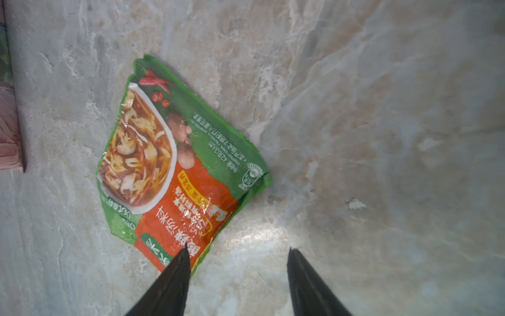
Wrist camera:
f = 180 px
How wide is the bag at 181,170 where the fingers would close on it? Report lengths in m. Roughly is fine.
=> 0.11 m or so.
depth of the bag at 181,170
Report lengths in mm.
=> Somewhere near 123 mm.
